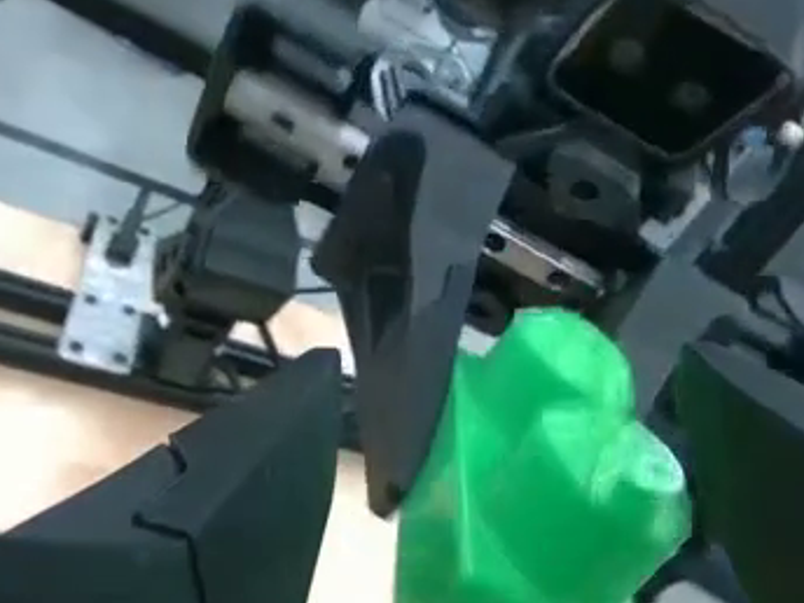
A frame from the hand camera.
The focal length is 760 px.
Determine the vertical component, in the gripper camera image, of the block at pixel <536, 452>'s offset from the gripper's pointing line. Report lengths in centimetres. down 1
